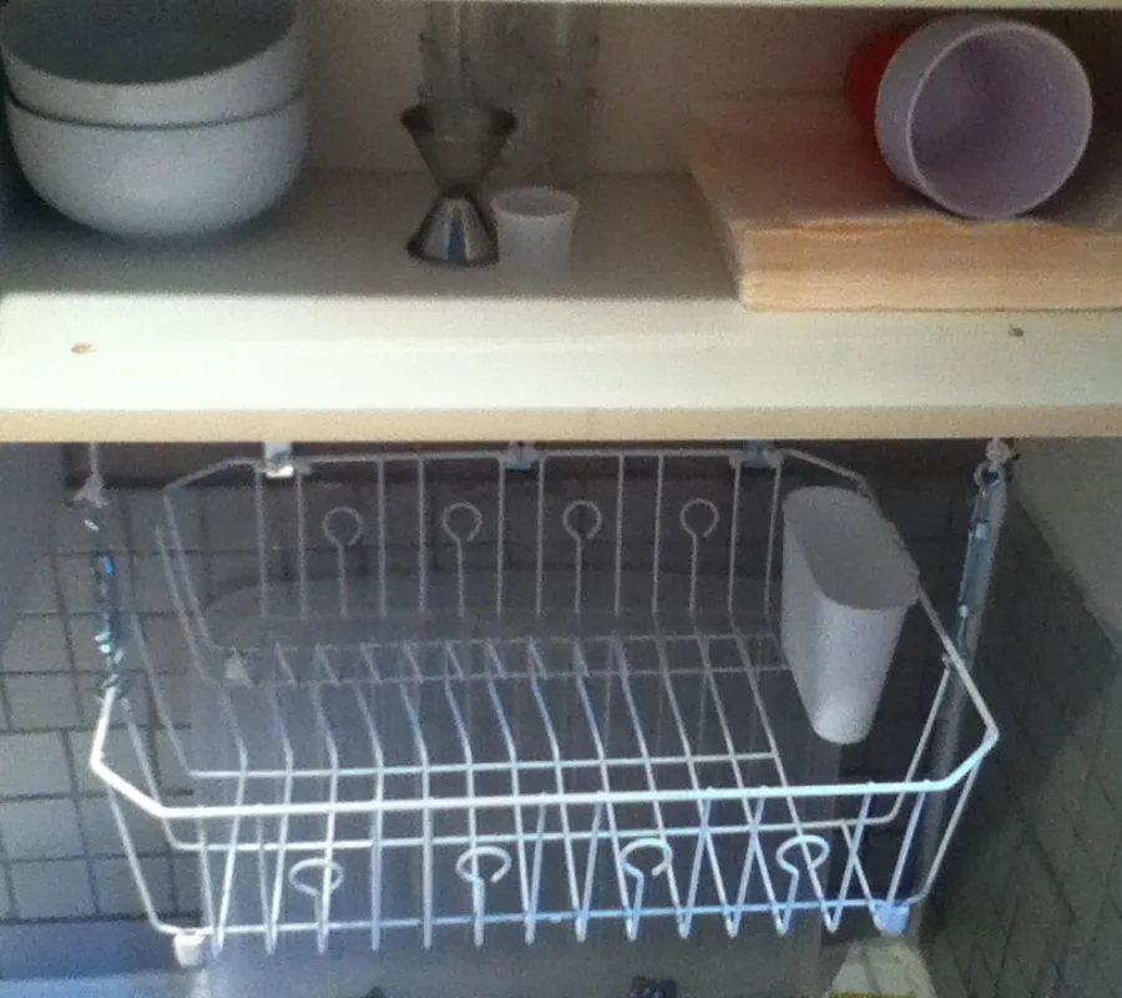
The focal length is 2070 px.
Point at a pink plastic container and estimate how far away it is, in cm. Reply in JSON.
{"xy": [984, 114], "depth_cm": 104.6}
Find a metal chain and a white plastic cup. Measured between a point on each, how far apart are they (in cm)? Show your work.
Metal chain: at (104, 576), depth ~ 112.3 cm
White plastic cup: at (840, 605), depth ~ 105.6 cm
Offset across the image ~ 39.0 cm
Depth offset = 112.3 - 105.6 = 6.7 cm
Straight-line distance = sqrt(offset across the image**2 + depth offset**2) = sqrt(39.0**2 + 6.7**2) = 39.6 cm
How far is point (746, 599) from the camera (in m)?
1.239
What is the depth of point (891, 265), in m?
0.977
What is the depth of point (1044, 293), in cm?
98.5
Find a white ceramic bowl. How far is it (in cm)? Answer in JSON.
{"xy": [162, 171], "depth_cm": 97.6}
